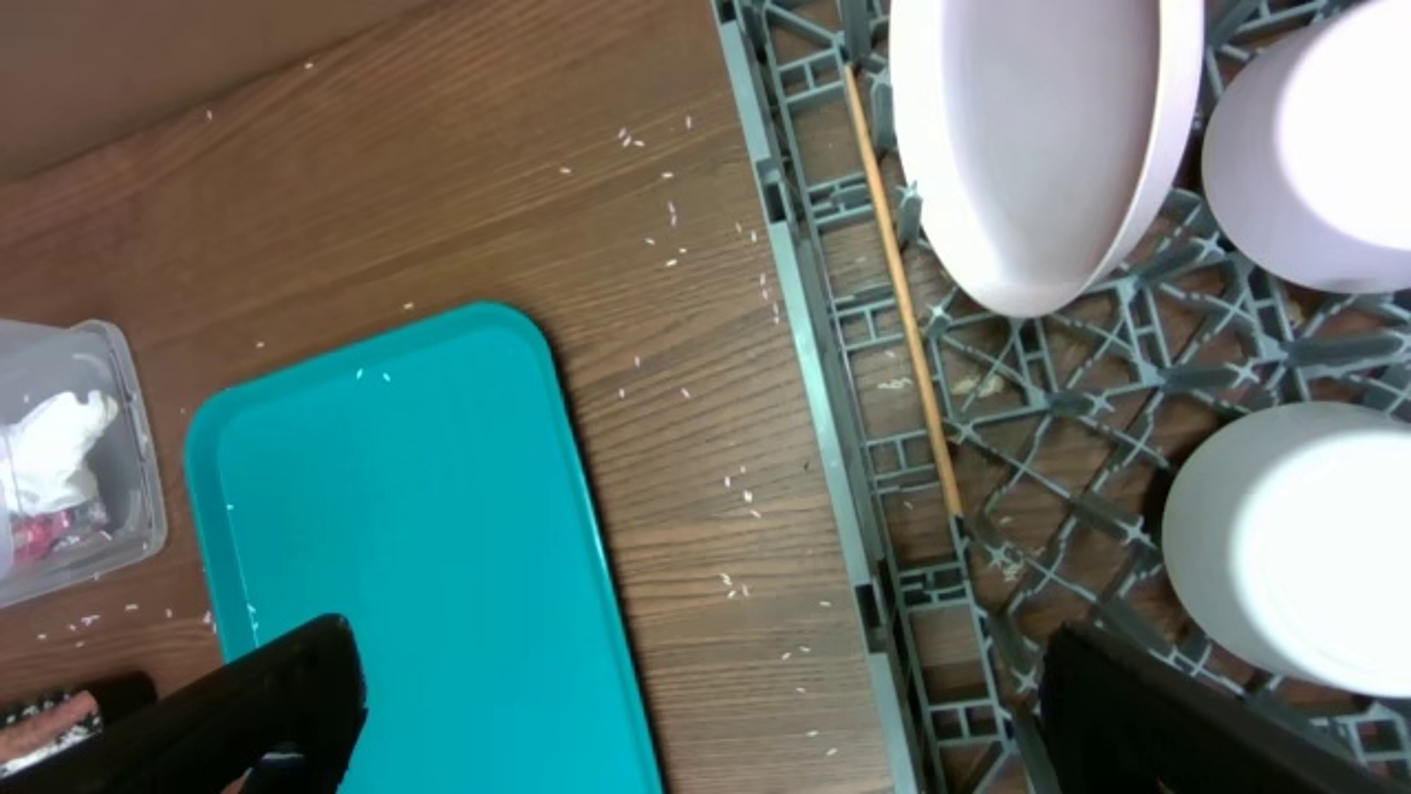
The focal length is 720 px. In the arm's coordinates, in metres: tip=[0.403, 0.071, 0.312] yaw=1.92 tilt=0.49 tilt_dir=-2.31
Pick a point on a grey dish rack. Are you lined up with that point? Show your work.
Grey dish rack: at (1193, 342)
Going straight down, the gripper lands at: (827, 478)
Offset right in the image ≈ 0.170 m
Offset up in the image ≈ 0.061 m
Image right, in the arm's axes = (cos(yaw), sin(yaw)) = (cos(1.92), sin(1.92)) = (-0.342, 0.940)
Image up, in the arm's axes = (-sin(yaw), cos(yaw)) = (-0.940, -0.342)
Move = offset right × image right + offset up × image up = 0.170 × (-0.342, 0.940) + 0.061 × (-0.940, -0.342) = (-0.115, 0.139) m
Target = tip + move = (0.403, 0.071) + (-0.115, 0.139) = (0.288, 0.210) m
Distance to move = √((-0.115)² + 0.139²) = 0.180 m
Lined up (within 0.02 m)? 0.180 ≥ 0.02, so no
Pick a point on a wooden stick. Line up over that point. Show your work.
Wooden stick: at (854, 100)
Going straight down, the gripper lands at: (827, 478)
Offset right in the image ≈ 0.008 m
Offset up in the image ≈ 0.193 m
Image right, in the arm's axes = (cos(yaw), sin(yaw)) = (cos(1.92), sin(1.92)) = (-0.342, 0.940)
Image up, in the arm's axes = (-sin(yaw), cos(yaw)) = (-0.940, -0.342)
Move = offset right × image right + offset up × image up = 0.008 × (-0.342, 0.940) + 0.193 × (-0.940, -0.342) = (-0.184, -0.058) m
Target = tip + move = (0.403, 0.071) + (-0.184, -0.058) = (0.219, 0.013) m
Distance to move = √((-0.184)² + (-0.058)²) = 0.193 m
Already lined up (within 0.02 m)? 0.193 ≥ 0.02, so no
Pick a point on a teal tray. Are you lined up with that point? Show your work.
Teal tray: at (393, 506)
Going straight down, the gripper lands at: (827, 478)
Offset right in the image ≈ -0.296 m
Offset up in the image ≈ -0.039 m
Image right, in the arm's axes = (cos(yaw), sin(yaw)) = (cos(1.92), sin(1.92)) = (-0.342, 0.940)
Image up, in the arm's axes = (-sin(yaw), cos(yaw)) = (-0.940, -0.342)
Move = offset right × image right + offset up × image up = -0.296 × (-0.342, 0.940) + (-0.039) × (-0.940, -0.342) = (0.138, -0.265) m
Target = tip + move = (0.403, 0.071) + (0.138, -0.265) = (0.541, -0.194) m
Distance to move = √(0.138² + (-0.265)²) = 0.299 m
Lined up (within 0.02 m)? 0.299 ≥ 0.02, so no
